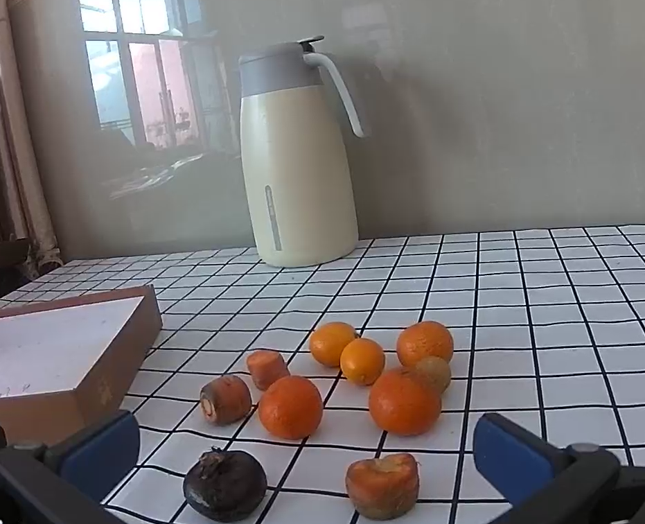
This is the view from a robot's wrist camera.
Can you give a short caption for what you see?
Assorted fruit and a cream jug sit on a table with a checked cloth.
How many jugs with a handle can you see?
There is one jug with a handle.
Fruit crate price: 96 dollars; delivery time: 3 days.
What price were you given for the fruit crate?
The fruit crate costs 96 dollars.
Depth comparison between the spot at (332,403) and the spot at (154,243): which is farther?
The spot at (154,243)
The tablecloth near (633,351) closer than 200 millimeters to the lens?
No
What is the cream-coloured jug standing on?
It is standing on a table covered with a white cloth with a black grid pattern.
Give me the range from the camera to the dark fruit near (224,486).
234 millimeters
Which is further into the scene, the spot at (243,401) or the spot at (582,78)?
The spot at (582,78)
